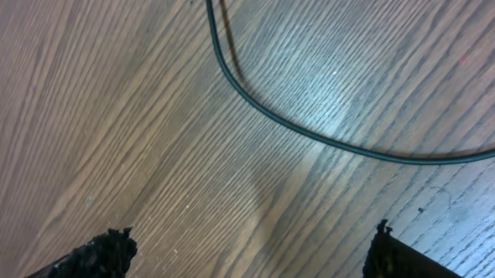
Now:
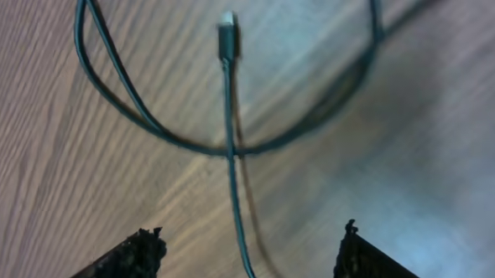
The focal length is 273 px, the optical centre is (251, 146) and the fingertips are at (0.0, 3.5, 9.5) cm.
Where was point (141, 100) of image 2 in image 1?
out of view
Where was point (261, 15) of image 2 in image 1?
out of view
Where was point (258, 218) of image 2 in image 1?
[233, 32]
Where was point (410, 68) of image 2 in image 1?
out of view
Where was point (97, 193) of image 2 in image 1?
[98, 56]
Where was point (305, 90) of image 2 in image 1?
out of view
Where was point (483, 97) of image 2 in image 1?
out of view
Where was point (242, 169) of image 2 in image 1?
out of view
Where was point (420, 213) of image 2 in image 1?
out of view
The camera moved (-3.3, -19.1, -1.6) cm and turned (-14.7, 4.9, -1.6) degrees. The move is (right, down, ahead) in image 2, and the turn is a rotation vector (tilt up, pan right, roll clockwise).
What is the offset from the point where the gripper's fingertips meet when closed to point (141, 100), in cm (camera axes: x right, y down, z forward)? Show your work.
Match in image 1: out of view, so can't triangulate
Estimated depth ~ 19.4 cm
Right of the camera = (x - centre x) * depth / focal length = (141 - 251) * 19.4 / 273 = -7.8 cm
Down from the camera = (y - centre y) * depth / focal length = (100 - 146) * 19.4 / 273 = -3.3 cm
From the fingertips = (right, down, depth) - fingertips = (-7.8, -3.3, 19.4) - (0.0, 3.5, 9.5) = (-7.8, -6.8, 9.9) cm
Between the fingers? no
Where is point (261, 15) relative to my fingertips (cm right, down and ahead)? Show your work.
Match in image 1: out of view, so can't triangulate
Estimated depth ~ 15.9 cm
Right of the camera = (x - centre x) * depth / focal length = (261 - 251) * 15.9 / 273 = 0.6 cm
Down from the camera = (y - centre y) * depth / focal length = (15 - 146) * 15.9 / 273 = -7.6 cm
From the fingertips = (right, down, depth) - fingertips = (0.6, -7.6, 15.9) - (0.0, 3.5, 9.5) = (0.6, -11.1, 6.4) cm
Between the fingers? no
